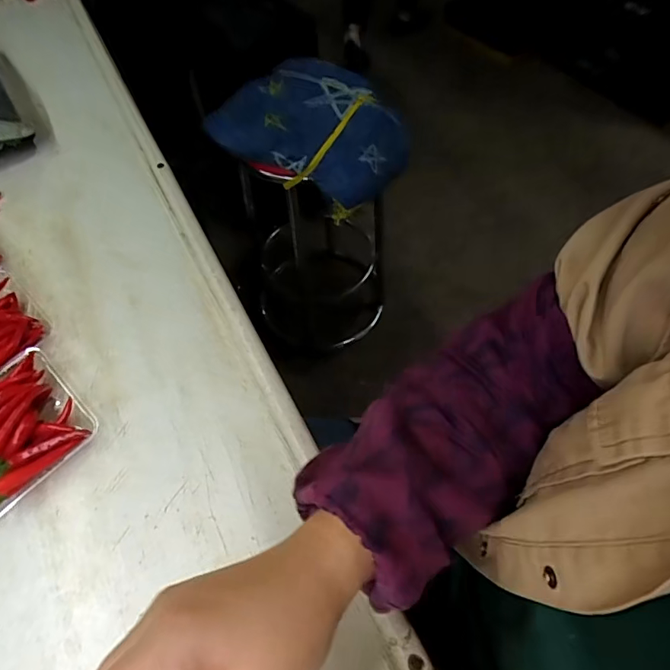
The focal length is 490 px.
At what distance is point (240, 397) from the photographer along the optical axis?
437mm

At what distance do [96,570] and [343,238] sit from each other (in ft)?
4.045

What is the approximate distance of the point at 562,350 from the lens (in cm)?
26.8

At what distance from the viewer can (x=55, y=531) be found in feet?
1.242

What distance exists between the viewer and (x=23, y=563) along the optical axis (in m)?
0.366

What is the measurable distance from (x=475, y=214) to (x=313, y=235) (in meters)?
0.748

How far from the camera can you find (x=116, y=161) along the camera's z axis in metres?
0.639

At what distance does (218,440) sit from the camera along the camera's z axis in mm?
417

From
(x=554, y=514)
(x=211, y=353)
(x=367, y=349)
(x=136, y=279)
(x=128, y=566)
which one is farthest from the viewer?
(x=367, y=349)

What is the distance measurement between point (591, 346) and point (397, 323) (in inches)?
43.69

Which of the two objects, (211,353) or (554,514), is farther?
(211,353)

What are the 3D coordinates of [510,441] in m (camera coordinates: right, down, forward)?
(0.099, 0.061, 0.281)

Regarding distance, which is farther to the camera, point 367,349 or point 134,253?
point 367,349

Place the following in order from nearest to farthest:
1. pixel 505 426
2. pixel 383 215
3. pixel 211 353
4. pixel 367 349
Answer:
pixel 505 426, pixel 211 353, pixel 367 349, pixel 383 215

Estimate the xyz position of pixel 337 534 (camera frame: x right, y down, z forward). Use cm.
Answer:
(0.1, 9.3, 22.8)

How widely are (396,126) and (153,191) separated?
57.1 cm

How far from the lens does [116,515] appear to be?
385mm

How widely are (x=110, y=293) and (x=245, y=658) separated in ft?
1.407

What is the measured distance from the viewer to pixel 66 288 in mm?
521

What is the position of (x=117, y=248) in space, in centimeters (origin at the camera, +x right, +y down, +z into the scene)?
(-25.4, -10.1, 55.7)

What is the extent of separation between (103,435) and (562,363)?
0.367 m

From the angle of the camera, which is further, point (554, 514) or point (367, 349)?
point (367, 349)

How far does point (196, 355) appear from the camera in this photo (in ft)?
1.543
